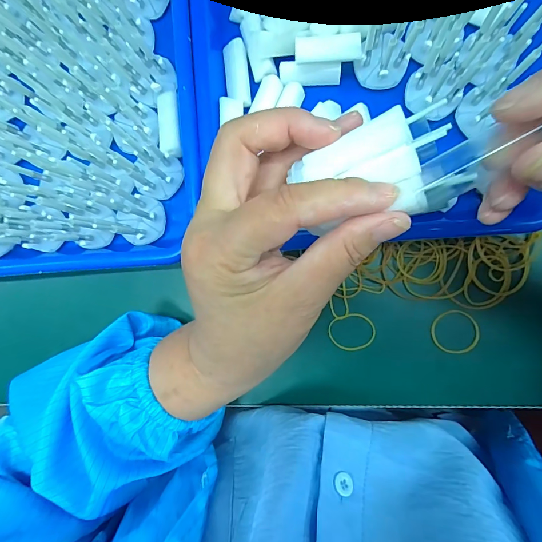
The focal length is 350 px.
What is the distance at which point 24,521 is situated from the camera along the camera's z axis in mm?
188

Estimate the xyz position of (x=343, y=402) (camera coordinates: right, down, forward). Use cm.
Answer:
(5.8, 10.4, 27.5)

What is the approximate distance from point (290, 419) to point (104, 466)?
0.112 m

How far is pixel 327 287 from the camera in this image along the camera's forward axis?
153mm

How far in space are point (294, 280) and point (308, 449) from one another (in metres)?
0.117

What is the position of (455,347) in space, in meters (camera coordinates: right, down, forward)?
(0.138, 0.057, 0.260)

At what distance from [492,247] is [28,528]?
1.105 feet

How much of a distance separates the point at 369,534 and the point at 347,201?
7.19 inches

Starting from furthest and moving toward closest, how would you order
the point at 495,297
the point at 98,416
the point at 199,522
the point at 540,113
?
1. the point at 495,297
2. the point at 98,416
3. the point at 199,522
4. the point at 540,113

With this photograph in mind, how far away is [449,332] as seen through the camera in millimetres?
261

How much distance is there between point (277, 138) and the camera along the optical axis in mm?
150

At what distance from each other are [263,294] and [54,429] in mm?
156

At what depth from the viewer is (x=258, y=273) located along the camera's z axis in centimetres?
14.7

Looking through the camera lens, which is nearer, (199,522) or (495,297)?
(199,522)

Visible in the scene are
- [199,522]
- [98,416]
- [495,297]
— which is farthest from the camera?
[495,297]

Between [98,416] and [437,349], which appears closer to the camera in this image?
[98,416]

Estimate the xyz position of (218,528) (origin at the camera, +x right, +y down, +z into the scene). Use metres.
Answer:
(-0.028, 0.137, 0.185)

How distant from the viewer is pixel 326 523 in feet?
0.609

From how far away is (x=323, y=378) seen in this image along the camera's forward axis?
0.280 metres

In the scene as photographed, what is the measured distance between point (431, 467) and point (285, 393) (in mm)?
111

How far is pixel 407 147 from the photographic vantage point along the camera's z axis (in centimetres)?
13.9

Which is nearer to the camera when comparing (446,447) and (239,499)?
(239,499)

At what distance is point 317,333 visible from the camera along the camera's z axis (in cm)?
28.3
